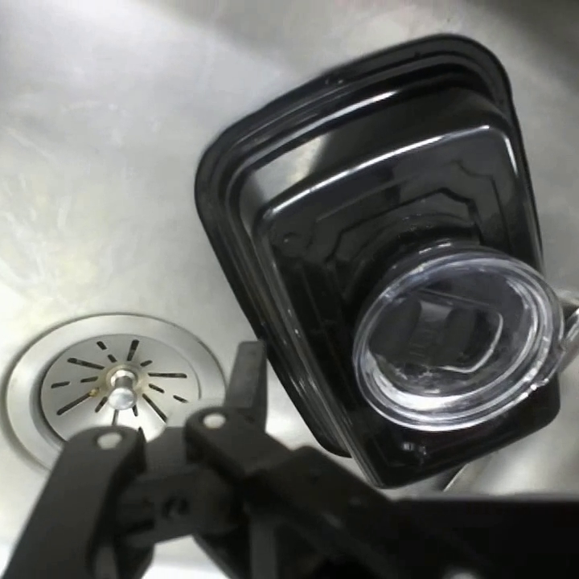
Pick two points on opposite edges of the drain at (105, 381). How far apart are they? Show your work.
Real size ≈ 10.5 cm
Edges: (5, 408), (209, 353)
Apparent size = sqrt((209 - 5)^2 + (408 - 353)^2) = 211 px
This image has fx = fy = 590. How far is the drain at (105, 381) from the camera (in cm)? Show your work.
Distance = focal length * real size / apparent size = 590 * 10.5 / 211 = 29.4 cm
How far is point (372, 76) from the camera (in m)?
0.23
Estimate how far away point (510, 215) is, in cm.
23.7
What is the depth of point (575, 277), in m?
0.32
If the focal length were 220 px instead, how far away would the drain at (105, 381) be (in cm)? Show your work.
Distance = focal length * real size / apparent size = 220 * 10.5 / 211 = 10.9 cm
